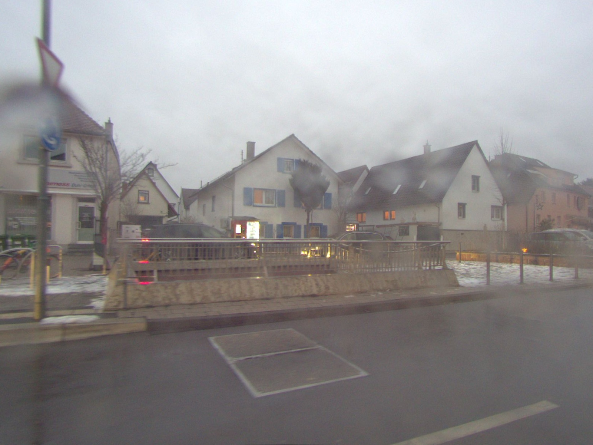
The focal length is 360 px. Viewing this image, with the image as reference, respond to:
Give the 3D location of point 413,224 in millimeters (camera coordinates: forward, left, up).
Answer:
(29713, -9430, -136)

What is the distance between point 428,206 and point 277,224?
14.7 meters

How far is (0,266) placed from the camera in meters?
8.14

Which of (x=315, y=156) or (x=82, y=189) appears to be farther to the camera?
(x=315, y=156)

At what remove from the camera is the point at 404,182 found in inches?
1445

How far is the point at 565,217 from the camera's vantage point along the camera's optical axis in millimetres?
45836

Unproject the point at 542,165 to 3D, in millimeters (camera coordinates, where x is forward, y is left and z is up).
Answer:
(47614, -31634, 7049)

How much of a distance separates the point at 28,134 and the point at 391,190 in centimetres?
3545

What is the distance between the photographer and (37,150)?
16.0 feet

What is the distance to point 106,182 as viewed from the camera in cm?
1269

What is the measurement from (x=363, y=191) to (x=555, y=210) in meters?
23.6

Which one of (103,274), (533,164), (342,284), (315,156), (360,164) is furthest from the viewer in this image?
(533,164)

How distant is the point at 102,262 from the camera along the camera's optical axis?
410 inches

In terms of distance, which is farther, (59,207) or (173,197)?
(173,197)

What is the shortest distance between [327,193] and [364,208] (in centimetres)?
1429

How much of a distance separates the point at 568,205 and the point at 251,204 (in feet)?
143

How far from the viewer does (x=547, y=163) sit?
5387cm

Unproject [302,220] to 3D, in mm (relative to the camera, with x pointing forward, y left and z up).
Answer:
(26073, -400, 178)

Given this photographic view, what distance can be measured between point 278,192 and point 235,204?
10.5 feet

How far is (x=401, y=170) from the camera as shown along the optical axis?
3898cm

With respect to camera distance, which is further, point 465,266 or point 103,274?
point 465,266

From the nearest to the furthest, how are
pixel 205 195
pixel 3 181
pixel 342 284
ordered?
pixel 342 284 < pixel 3 181 < pixel 205 195

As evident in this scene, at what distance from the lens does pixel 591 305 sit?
725cm
